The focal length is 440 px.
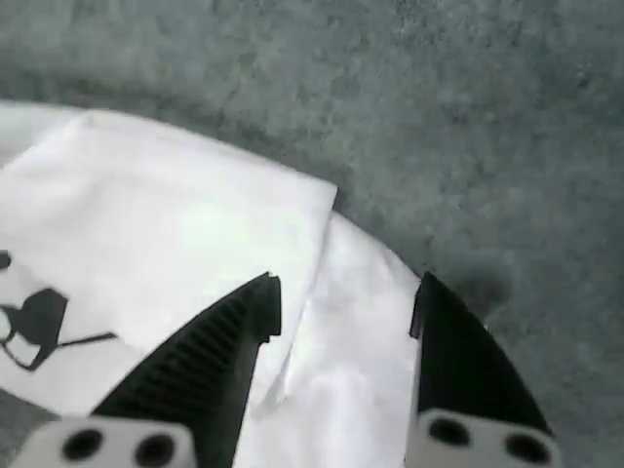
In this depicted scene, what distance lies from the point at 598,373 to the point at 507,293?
0.07 metres

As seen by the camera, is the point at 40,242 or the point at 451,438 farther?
the point at 40,242

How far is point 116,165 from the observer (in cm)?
17.3

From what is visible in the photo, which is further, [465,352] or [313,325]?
[313,325]

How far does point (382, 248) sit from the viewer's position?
182mm

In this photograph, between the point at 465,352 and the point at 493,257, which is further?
the point at 493,257

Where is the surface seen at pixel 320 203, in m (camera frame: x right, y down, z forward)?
(0.005, -0.010, 0.175)

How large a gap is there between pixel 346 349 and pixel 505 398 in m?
0.13

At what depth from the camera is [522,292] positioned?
0.618 feet

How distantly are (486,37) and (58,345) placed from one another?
0.745ft

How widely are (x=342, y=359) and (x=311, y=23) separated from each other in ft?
0.48

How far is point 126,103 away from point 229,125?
1.49 inches

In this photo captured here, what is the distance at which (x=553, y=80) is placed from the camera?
0.495ft

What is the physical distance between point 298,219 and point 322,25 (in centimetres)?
7.1

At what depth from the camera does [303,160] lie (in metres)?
0.17

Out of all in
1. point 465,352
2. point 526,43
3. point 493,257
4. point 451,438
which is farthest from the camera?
point 493,257

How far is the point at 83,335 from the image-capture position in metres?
0.21

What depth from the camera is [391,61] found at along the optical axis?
0.494 ft

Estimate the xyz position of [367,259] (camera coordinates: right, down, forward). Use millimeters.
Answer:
(25, 13, 185)

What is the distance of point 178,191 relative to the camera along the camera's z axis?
6.93 inches

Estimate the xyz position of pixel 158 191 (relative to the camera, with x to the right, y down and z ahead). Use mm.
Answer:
(-59, -15, 177)

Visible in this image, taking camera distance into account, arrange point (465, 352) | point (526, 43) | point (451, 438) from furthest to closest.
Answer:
point (526, 43)
point (465, 352)
point (451, 438)

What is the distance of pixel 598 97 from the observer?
152 millimetres
